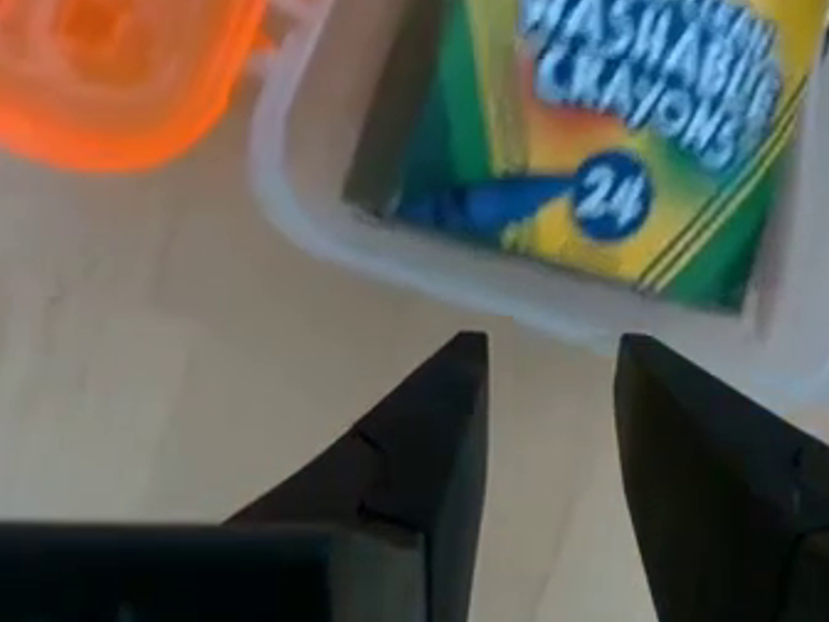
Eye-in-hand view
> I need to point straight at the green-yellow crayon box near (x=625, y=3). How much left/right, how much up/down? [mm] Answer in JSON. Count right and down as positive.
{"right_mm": 13, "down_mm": -46}
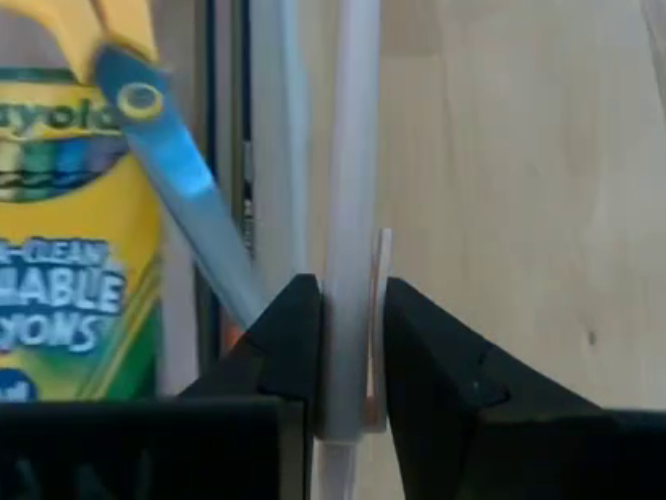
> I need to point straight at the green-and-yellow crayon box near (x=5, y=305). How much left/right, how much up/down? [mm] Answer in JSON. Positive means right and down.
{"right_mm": -84, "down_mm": 9}
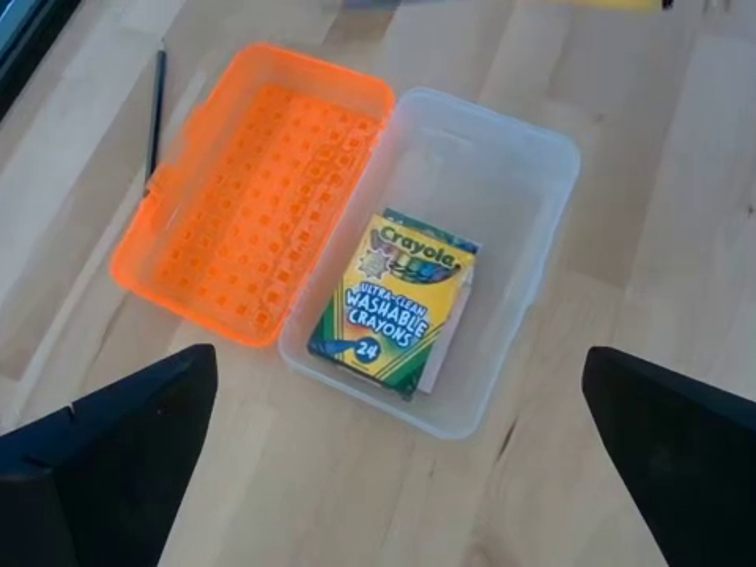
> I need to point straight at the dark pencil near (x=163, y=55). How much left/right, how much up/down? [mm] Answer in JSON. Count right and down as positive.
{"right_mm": -178, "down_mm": -96}
